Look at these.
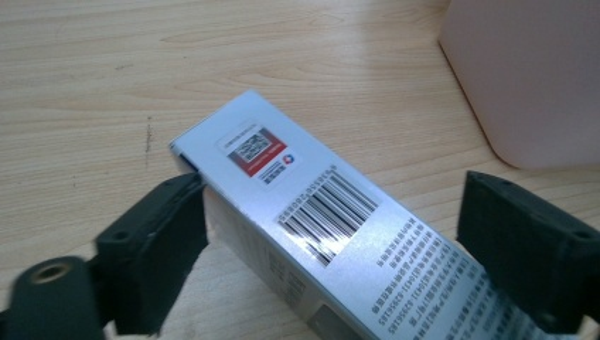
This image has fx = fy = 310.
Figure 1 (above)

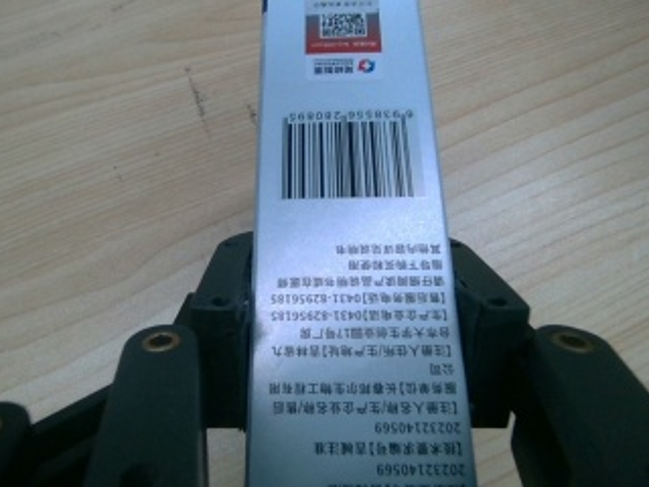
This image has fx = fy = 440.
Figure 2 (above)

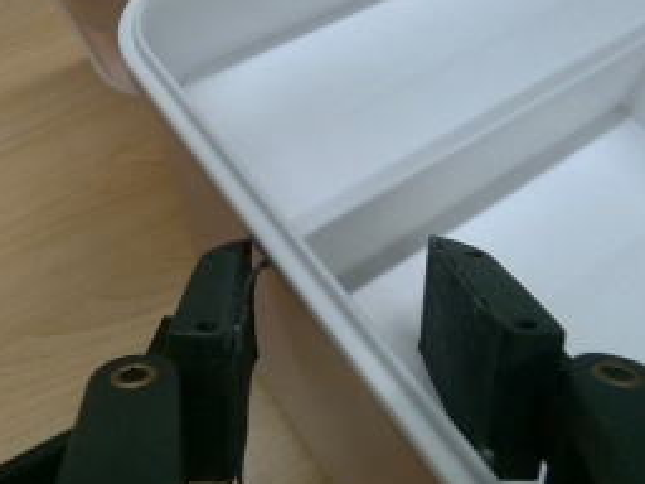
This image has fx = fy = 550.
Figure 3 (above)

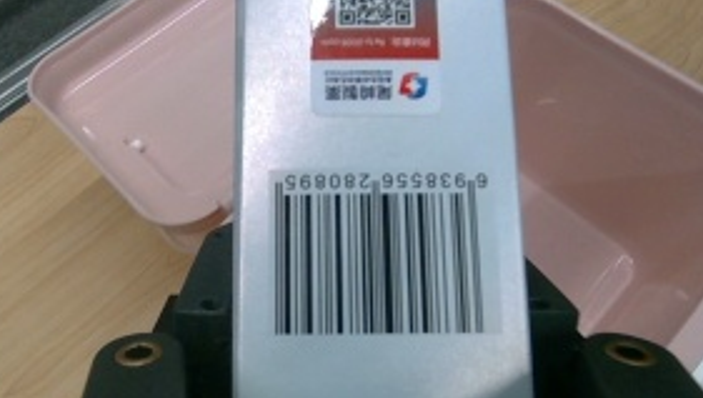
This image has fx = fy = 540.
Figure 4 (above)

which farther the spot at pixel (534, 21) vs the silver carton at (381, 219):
the spot at pixel (534, 21)
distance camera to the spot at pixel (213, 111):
30 centimetres
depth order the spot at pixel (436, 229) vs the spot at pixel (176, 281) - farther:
the spot at pixel (176, 281)
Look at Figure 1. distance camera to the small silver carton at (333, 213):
9 centimetres
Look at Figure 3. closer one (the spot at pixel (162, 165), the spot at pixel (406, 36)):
the spot at pixel (406, 36)
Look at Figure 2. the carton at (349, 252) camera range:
8 centimetres
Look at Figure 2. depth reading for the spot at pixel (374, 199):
9 centimetres
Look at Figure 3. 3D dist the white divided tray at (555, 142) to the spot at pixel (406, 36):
5 centimetres
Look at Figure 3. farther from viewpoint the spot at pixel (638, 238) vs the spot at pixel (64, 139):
the spot at pixel (64, 139)
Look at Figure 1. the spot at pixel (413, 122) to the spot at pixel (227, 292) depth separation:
6 centimetres
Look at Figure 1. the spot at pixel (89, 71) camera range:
23 centimetres
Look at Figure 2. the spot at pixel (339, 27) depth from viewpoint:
10 centimetres
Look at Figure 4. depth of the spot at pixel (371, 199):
8 centimetres
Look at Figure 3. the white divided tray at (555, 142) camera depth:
17 centimetres
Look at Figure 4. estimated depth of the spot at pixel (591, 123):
31 centimetres
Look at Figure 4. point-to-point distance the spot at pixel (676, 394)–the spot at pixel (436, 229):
3 centimetres
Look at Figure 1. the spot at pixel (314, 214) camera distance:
9 centimetres
